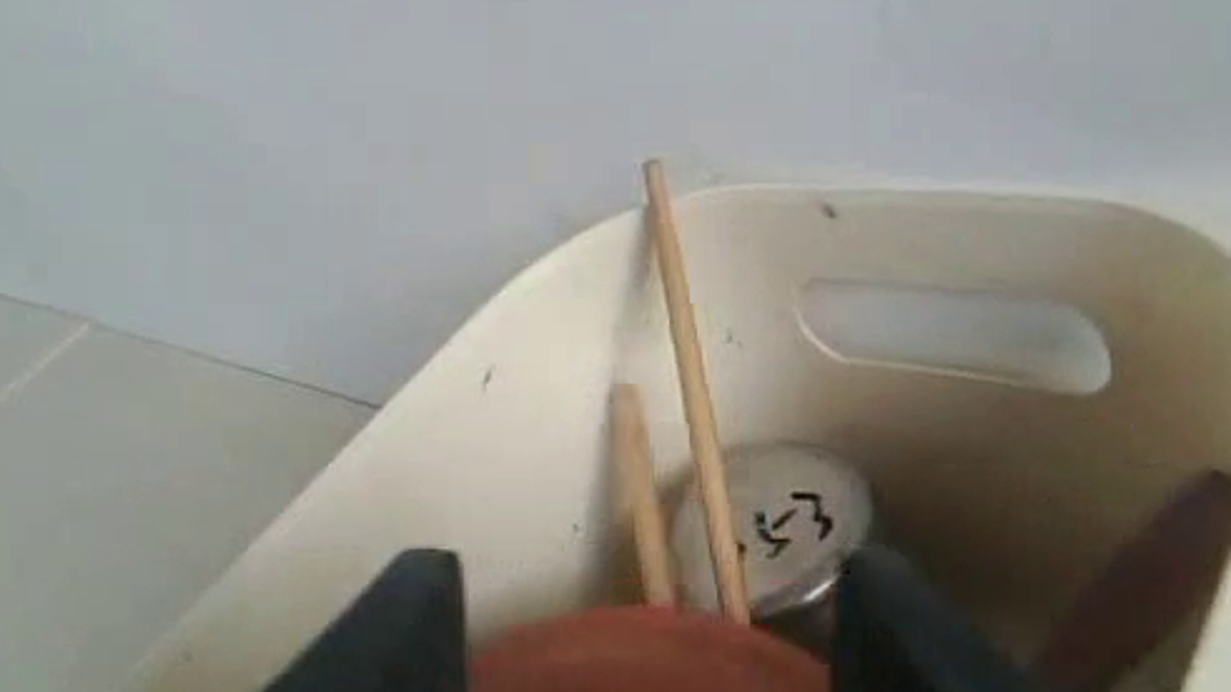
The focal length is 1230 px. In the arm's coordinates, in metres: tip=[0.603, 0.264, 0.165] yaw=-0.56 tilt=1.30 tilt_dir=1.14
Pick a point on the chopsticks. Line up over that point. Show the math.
Chopsticks: pixel (693, 372)
Spot straight below the gripper: below the picture
Gap right in the picture: about -0.026 m
Gap up in the picture: about 0.138 m
Picture right, in the arm's axes = (cos(yaw), sin(yaw)) = (cos(-0.56), sin(-0.56)) = (0.847, -0.531)
Picture up, in the arm's axes = (-sin(yaw), cos(yaw)) = (0.531, 0.847)
Move = gap right * picture right + gap up * picture up = -0.026 * (0.847, -0.531) + 0.138 * (0.531, 0.847) = (0.051, 0.131) m
Target = tip + move = (0.603, 0.264) + (0.051, 0.131) = (0.654, 0.395) m
Length of the move = sqrt(0.051^2 + 0.131^2) = 0.141 m
Lined up before moving (within 0.02 m)? 0.141 >= 0.02, so no
